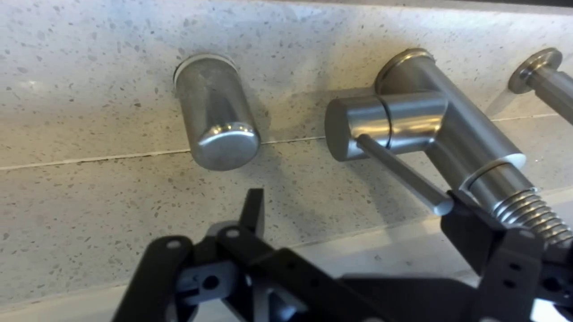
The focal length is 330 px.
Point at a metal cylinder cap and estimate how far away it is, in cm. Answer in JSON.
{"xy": [217, 112], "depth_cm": 19.0}
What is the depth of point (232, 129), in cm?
18.5
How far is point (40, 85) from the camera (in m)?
0.199
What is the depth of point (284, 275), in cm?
8.6
